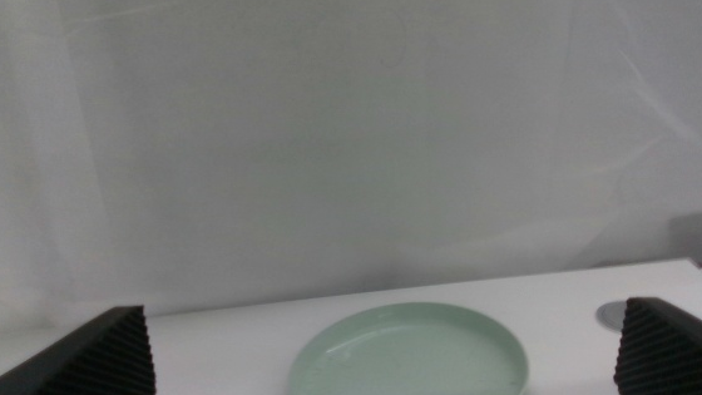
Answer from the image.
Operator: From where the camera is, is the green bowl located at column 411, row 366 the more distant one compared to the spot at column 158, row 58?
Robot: no
